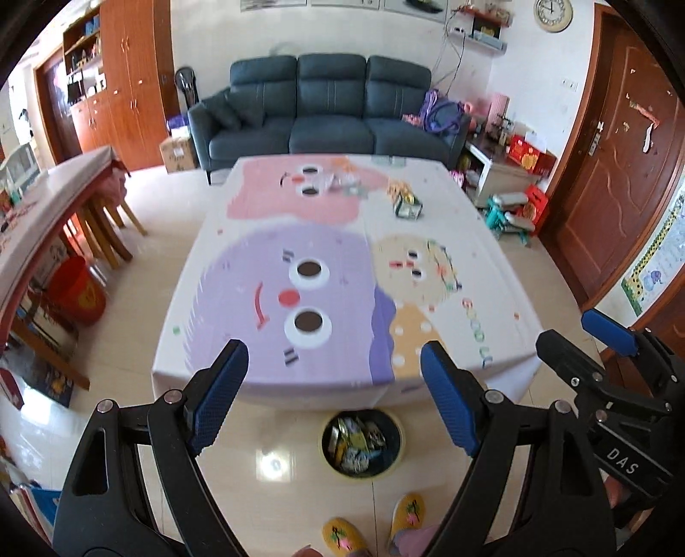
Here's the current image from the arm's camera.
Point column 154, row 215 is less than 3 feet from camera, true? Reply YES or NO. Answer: NO
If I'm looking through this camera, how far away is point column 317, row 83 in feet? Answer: Approximately 6.5 feet.
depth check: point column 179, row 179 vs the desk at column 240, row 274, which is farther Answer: Point column 179, row 179 is further away.
